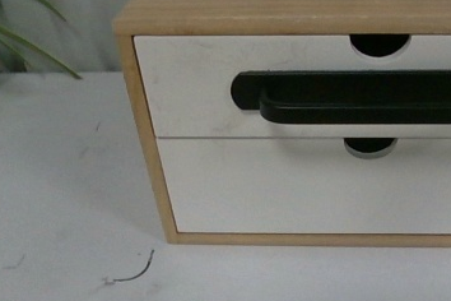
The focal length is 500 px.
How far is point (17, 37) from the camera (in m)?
0.647
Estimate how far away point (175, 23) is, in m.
0.323
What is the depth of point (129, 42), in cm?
32.7
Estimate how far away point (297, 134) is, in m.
0.363
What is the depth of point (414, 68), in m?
0.323
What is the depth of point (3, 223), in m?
0.467
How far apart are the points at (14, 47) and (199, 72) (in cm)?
45.1
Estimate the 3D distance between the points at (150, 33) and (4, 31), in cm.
43.1
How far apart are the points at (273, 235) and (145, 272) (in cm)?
11.3
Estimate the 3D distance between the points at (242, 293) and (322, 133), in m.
0.147
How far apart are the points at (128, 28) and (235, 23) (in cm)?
7.0
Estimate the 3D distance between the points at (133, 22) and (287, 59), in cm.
10.3
